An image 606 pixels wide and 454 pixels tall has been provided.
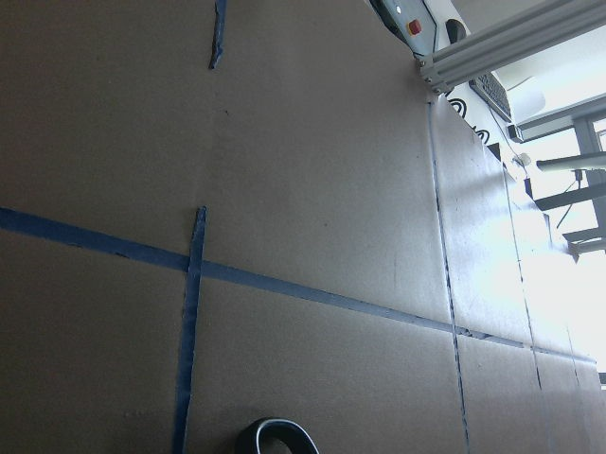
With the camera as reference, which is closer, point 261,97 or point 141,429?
point 141,429

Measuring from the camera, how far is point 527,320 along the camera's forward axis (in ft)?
2.724

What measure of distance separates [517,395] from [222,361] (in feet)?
1.971

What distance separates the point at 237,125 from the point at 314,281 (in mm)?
136

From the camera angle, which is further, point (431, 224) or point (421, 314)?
point (431, 224)

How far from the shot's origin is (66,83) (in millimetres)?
229

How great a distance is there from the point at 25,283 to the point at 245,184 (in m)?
0.159

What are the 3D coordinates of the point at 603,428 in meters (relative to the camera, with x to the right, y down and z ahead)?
(0.826, 0.551, 1.198)

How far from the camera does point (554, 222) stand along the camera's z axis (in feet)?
4.244

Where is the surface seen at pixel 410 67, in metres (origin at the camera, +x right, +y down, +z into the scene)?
(0.156, -0.234, 0.638)

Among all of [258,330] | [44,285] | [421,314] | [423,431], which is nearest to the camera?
[44,285]

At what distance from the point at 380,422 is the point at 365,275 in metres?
0.130

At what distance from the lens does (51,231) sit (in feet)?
0.683

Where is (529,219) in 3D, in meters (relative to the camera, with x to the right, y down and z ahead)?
(0.537, -0.021, 1.041)

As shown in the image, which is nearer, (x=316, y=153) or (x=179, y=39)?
(x=179, y=39)

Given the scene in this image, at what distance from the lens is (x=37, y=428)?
0.608 ft

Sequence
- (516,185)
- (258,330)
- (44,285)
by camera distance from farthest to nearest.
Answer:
(516,185) > (258,330) > (44,285)

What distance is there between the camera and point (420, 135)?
1.999ft

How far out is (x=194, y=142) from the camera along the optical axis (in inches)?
11.39

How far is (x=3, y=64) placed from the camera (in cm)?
20.7

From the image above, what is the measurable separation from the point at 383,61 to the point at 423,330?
0.339m

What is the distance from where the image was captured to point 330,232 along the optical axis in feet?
1.276

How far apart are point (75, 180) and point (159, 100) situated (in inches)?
3.16
